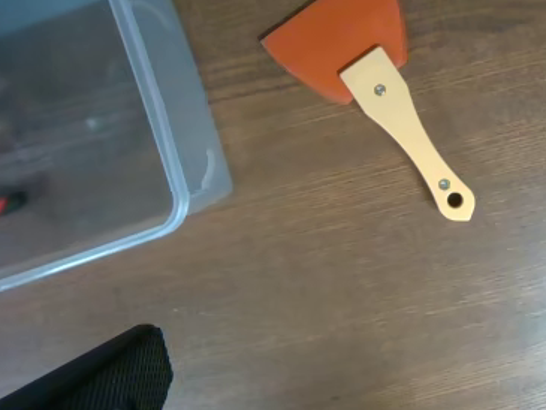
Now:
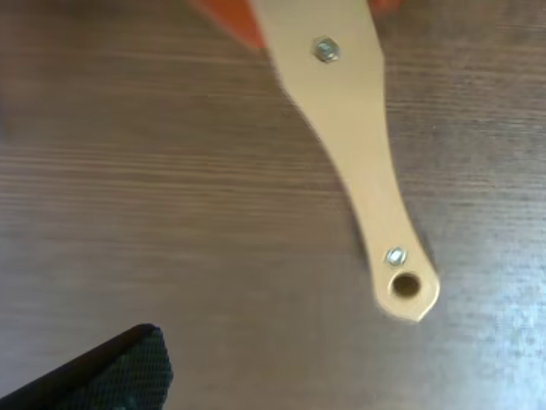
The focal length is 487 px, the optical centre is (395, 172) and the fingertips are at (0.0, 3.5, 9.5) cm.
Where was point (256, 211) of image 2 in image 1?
[366, 189]
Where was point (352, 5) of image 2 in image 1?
[386, 67]
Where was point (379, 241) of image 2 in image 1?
[432, 178]
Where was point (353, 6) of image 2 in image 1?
[387, 68]
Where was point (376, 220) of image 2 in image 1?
[428, 168]
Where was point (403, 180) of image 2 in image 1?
[439, 148]
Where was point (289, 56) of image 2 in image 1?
[364, 97]
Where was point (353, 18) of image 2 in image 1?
[388, 73]
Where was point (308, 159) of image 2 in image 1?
[386, 152]
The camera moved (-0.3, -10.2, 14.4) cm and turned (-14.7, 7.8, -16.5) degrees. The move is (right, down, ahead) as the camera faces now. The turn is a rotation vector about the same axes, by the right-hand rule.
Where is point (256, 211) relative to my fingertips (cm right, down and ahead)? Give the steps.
Same point in image 1: (366, 189)
Lens distortion: small
With the camera's turn undone = (366, 189) rotated by (14.7, -7.8, 16.5) degrees = (312, 44)
Parallax in y = 44 - 211 = -167 px
Pixels from centre = 44 - 172 = -128 px
Depth = (focal length * move down - pixels from centre * move ahead) / parallax = (487 * (-10.2) - (-128) * 14.4) / (-167) = (-4967.4 - (-1843.2)) / (-167) = -3124.2 / (-167) = 18.7 cm
Right of the camera = (x - centre x) * depth / focal length = (256 - 395) * 18.7 / 487 = -5.3 cm
Down from the camera = (y - centre y) * depth / focal length = (211 - 172) * 18.7 / 487 = 1.5 cm
From the fingertips = (right, down, depth) - fingertips = (-5.3, 1.5, 18.7) - (0.0, 3.5, 9.5) = (-5.3, -2.0, 9.2) cm
Between the fingers? no
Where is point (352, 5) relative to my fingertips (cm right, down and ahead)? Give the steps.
Same point in image 1: (386, 67)
Lens distortion: small
With the camera's turn undone = (386, 67) rotated by (14.7, -7.8, 16.5) degrees = (368, -83)
Parallax in y = -83 - 5 = -88 px
Pixels from centre = -83 - 172 = -255 px
Depth = (focal length * move down - pixels from centre * move ahead) / parallax = (487 * (-10.2) - (-255) * 14.4) / (-88) = (-4967.4 - (-3672)) / (-88) = -1295.4 / (-88) = 14.7 cm
Right of the camera = (x - centre x) * depth / focal length = (352 - 395) * 14.7 / 487 = -1.3 cm
Down from the camera = (y - centre y) * depth / focal length = (5 - 172) * 14.7 / 487 = -5.0 cm
From the fingertips = (right, down, depth) - fingertips = (-1.3, -5.0, 14.7) - (0.0, 3.5, 9.5) = (-1.3, -8.5, 5.2) cm
Between the fingers? no
